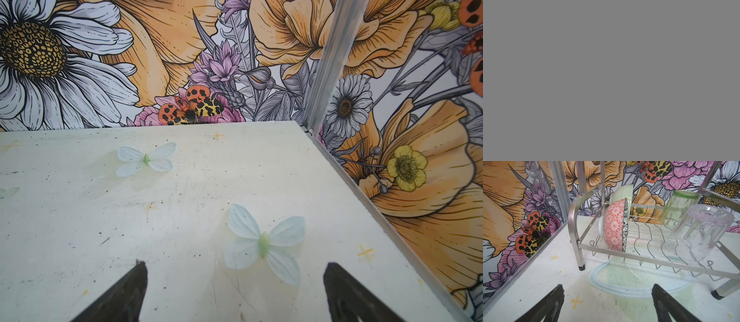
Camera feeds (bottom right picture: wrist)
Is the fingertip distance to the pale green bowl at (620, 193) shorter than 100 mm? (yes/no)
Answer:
No.
